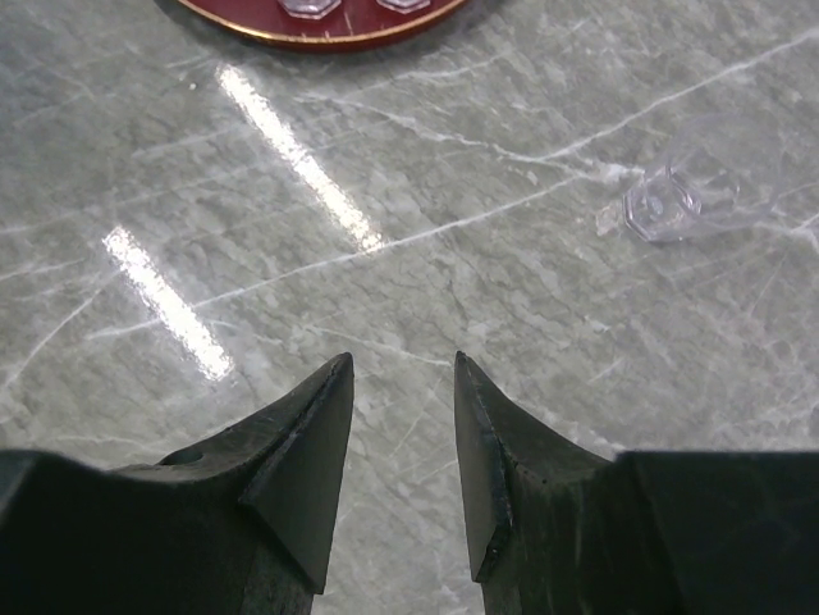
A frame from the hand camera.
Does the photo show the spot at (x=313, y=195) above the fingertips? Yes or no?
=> Yes.
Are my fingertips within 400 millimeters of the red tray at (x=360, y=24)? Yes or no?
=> Yes.
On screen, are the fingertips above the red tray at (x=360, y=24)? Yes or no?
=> No.
